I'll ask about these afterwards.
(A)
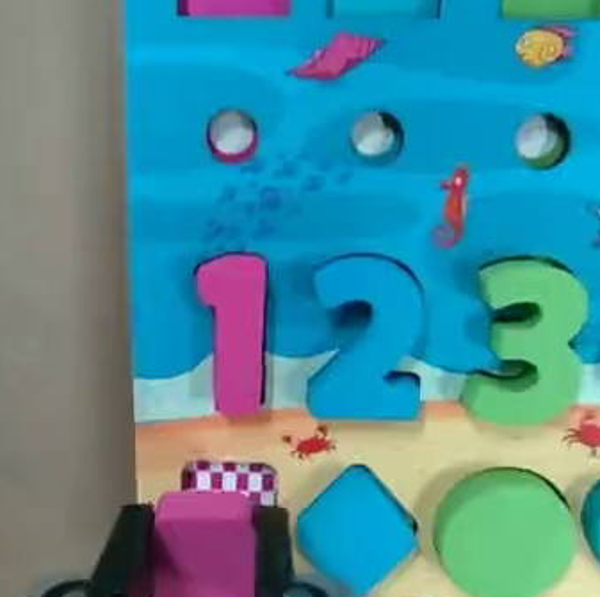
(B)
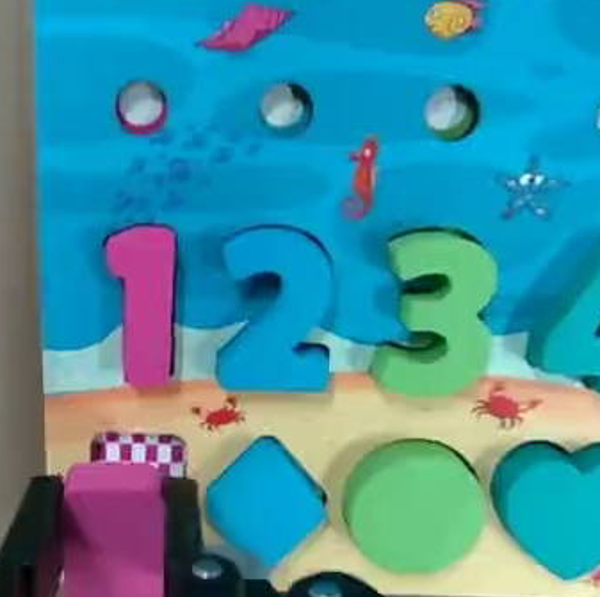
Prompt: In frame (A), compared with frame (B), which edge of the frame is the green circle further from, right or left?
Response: left

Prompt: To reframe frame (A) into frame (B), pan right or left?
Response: right

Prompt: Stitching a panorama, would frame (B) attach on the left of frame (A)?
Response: no

